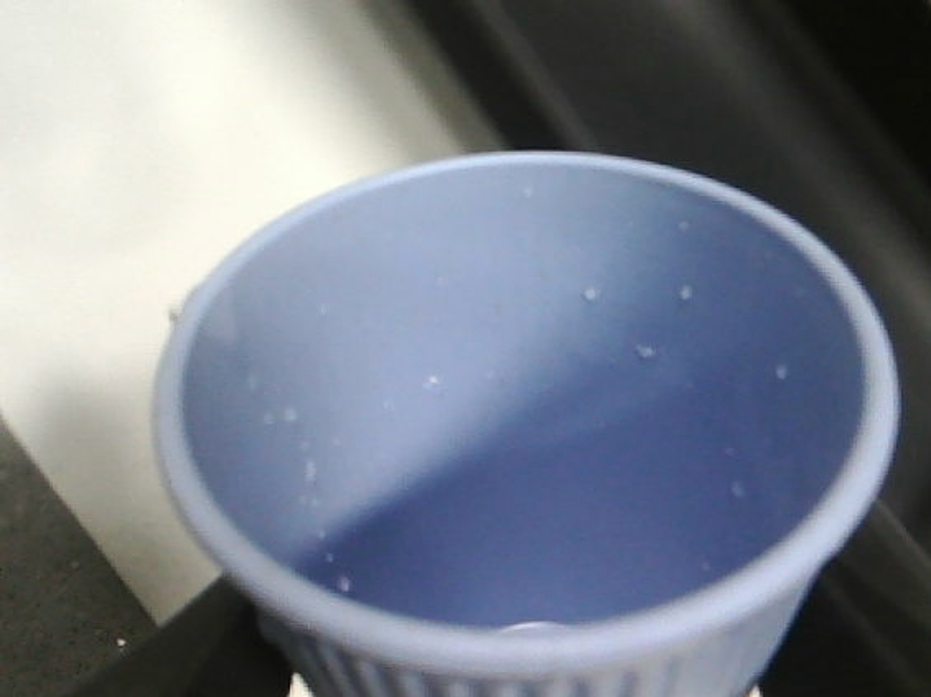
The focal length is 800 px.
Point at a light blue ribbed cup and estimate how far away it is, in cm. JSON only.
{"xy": [569, 399], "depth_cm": 14.1}
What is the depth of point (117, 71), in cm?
39.8
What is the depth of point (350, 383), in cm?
12.3
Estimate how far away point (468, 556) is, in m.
0.154
